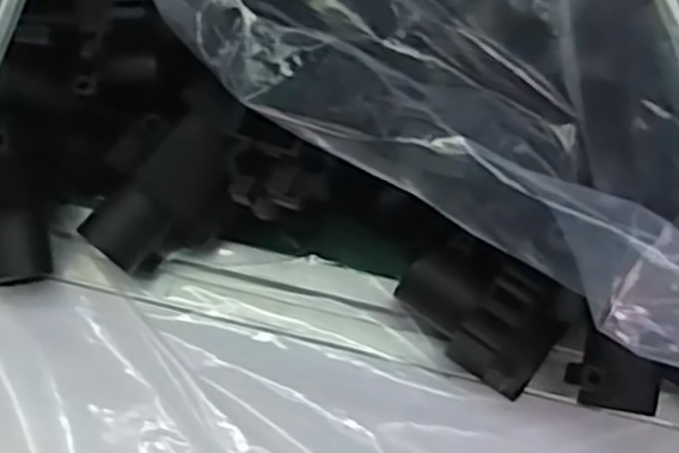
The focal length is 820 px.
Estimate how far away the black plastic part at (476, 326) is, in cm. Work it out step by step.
Opposite edges: (410, 263), (545, 360)
Real span ~ 7.1 cm
Span in pixels = sqrt((545 - 410)**2 + (360 - 263)**2) = 166 px
Distance = focal length * real span / span in pixels = 820 * 7.1 / 166 = 35.1 cm
